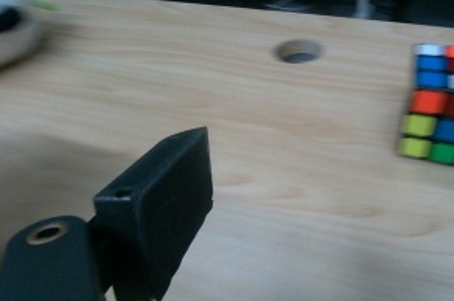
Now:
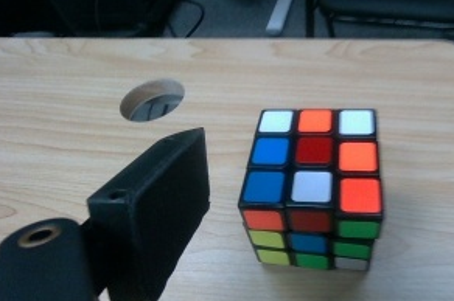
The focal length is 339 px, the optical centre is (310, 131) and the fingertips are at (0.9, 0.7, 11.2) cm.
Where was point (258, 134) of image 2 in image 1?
[419, 55]
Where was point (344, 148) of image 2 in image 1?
out of view
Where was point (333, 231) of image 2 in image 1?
out of view
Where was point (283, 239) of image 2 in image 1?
[433, 125]
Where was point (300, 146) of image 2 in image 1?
[452, 63]
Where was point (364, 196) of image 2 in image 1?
out of view
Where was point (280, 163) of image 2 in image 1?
[439, 70]
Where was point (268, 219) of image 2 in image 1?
[432, 101]
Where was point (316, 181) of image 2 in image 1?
out of view
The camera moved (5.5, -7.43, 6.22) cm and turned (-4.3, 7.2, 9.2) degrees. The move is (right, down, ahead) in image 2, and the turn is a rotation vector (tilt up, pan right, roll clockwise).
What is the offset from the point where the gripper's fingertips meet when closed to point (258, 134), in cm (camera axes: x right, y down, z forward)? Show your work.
Same point in image 1: (419, 55)
Lens distortion: small
Corrected for the turn = (419, 55) rotated by (4.3, -7.2, -9.2) degrees = (360, 17)
Parallax in y = 17 - 134 = -117 px
Pixels from centre = 17 - 131 = -114 px
Depth = (focal length × move down - pixels from centre × move ahead) / parallax = (339 × (-7.43) - (-114) × 6.22) / (-117) = (-2518.77 - (-709.08)) / (-117) = -1809.69 / (-117) = 15.5 cm
Right of the camera = (x - centre x) × depth / focal length = (258 - 310) × 15.5 / 339 = -2.4 cm
Down from the camera = (y - centre y) × depth / focal length = (134 - 131) × 15.5 / 339 = 0.1 cm
Offset = (right, down, depth) - fingertips = (-2.4, 0.1, 15.5) - (0.9, 0.7, 11.2) = (-3.3, -0.6, 4.3) cm
Between the fingers? no
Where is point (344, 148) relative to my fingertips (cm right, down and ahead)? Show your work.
Same point in image 1: out of view, so can't triangulate
Depth ≈ 14.3 cm
Right of the camera = (x - centre x) × depth / focal length = (344 - 310) × 14.3 / 339 = 1.4 cm
Down from the camera = (y - centre y) × depth / focal length = (148 - 131) × 14.3 / 339 = 0.7 cm
Offset = (right, down, depth) - fingertips = (1.4, 0.7, 14.3) - (0.9, 0.7, 11.2) = (0.5, 0.0, 3.1) cm
Between the fingers? no
